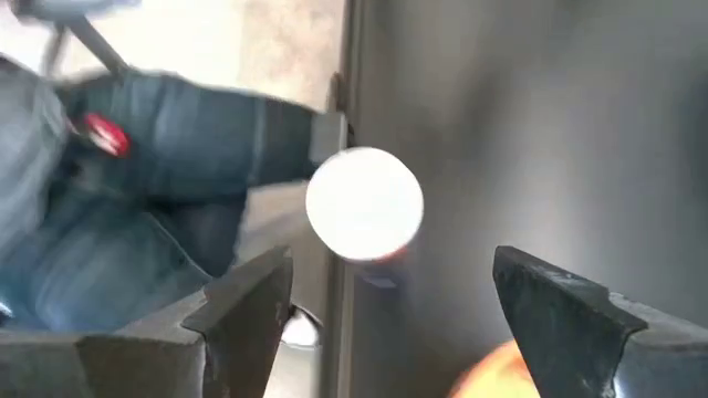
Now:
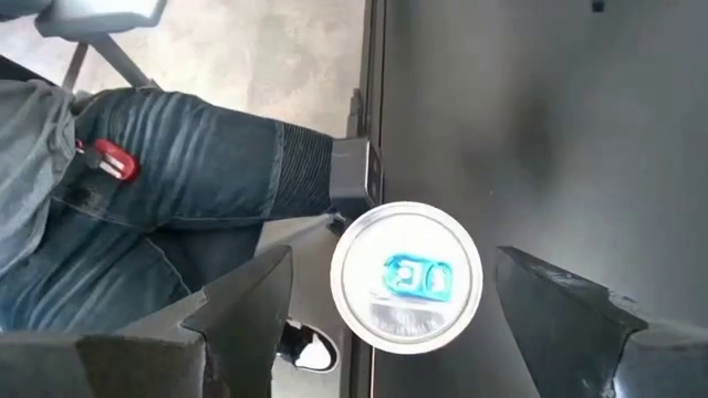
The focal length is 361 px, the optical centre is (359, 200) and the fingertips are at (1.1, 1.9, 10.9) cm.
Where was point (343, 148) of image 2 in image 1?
[321, 123]
